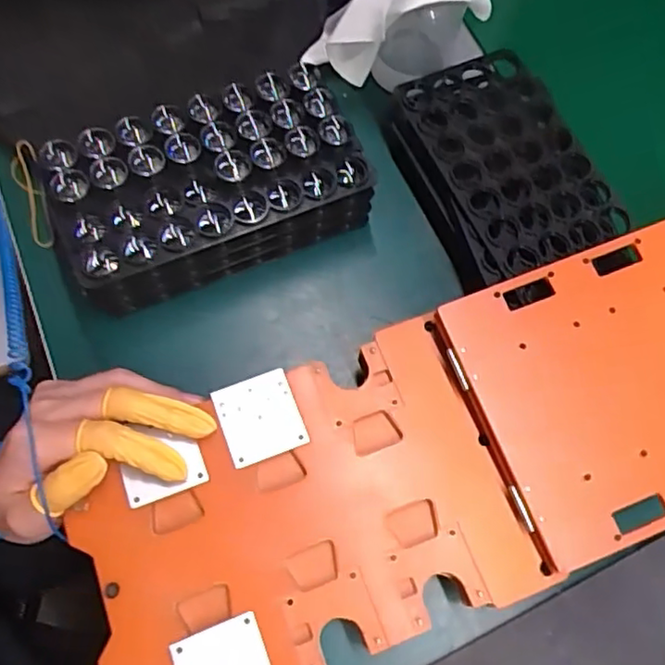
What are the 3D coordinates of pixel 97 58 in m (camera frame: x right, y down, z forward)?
(-0.181, -0.211, 0.489)

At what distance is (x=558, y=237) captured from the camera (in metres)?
0.417

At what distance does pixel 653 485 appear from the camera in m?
0.347

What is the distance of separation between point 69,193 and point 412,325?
22.2cm

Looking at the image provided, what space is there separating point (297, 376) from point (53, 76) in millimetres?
314

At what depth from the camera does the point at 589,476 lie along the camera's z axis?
35.0 centimetres

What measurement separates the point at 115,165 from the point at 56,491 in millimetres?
193

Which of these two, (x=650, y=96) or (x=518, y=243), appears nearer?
(x=518, y=243)

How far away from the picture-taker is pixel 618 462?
0.351 metres

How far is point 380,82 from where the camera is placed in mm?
510

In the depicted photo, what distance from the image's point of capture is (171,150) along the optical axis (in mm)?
391

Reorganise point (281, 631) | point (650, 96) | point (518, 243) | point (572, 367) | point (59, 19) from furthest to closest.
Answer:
point (650, 96)
point (59, 19)
point (518, 243)
point (572, 367)
point (281, 631)

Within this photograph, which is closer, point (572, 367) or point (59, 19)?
point (572, 367)

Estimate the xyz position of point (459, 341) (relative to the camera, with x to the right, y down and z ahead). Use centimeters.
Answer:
(7.5, 0.5, 37.2)

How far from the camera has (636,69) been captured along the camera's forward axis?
118.1 centimetres

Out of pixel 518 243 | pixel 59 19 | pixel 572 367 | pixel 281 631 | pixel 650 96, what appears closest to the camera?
pixel 281 631

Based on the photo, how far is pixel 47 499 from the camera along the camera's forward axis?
1.080ft

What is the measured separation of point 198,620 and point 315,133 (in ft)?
0.962

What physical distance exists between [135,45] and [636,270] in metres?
0.396

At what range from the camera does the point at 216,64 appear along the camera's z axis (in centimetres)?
48.0

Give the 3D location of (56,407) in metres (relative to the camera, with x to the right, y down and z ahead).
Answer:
(-0.155, 0.042, 0.354)

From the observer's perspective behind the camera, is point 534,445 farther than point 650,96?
No

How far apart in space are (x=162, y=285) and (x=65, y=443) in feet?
0.407
